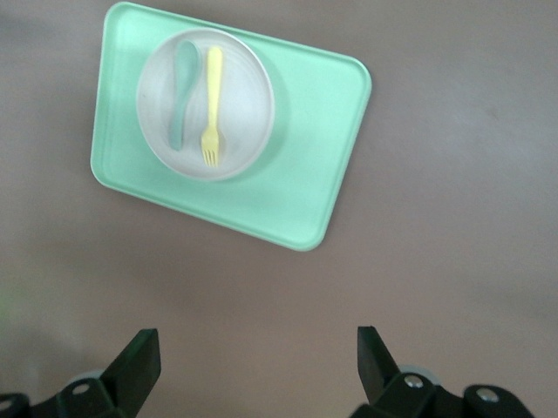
How far from the camera would you say the surface at column 368, row 100 is?
A: 43.0 cm
B: 84.1 cm
Answer:
A: 43.0 cm
Give me the depth of the surface at column 261, row 306.
A: 32.1 cm
B: 53.4 cm
Answer:
B: 53.4 cm
Is the surface at column 438, row 263 less than 30 cm out from the lens?
A: Yes
B: No
Answer:
B: No
Not the pixel distance, the real one: how far is the surface at column 509, row 268 from the surface at column 207, row 326?
A: 25.2 cm
B: 13.8 cm
C: 7.6 cm
D: 45.9 cm
Answer:
D: 45.9 cm
Say the depth of the surface at column 153, row 104.
A: 47.7 cm
B: 33.0 cm
Answer:
A: 47.7 cm
